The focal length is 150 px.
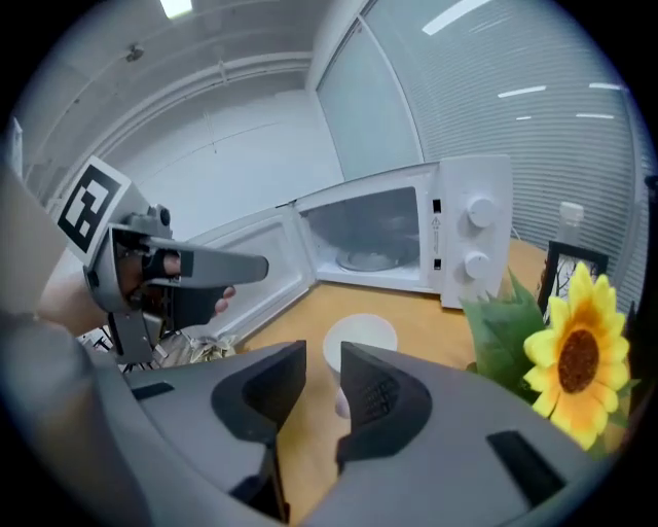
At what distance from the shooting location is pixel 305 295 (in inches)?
17.40

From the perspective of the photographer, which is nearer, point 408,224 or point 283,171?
point 408,224

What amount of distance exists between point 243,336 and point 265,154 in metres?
1.939

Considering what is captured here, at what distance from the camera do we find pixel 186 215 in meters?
1.400

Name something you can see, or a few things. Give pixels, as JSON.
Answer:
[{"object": "cup", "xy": [360, 330]}]

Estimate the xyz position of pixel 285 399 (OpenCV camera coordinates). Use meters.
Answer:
(-0.026, 0.082, 0.074)

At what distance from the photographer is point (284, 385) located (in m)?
0.075

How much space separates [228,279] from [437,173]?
0.295 m

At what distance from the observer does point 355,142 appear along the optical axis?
1.260 m

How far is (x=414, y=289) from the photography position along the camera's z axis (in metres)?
0.300

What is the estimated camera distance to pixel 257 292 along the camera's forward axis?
350mm

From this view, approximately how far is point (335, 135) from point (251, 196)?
1.180m

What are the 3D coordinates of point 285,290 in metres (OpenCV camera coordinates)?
(-0.111, 0.070, 0.395)

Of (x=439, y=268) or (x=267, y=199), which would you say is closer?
(x=439, y=268)

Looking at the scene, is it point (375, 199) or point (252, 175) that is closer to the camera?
point (375, 199)

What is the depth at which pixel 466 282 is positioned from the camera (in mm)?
201

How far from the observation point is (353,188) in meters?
0.278

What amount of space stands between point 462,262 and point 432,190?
0.395 ft
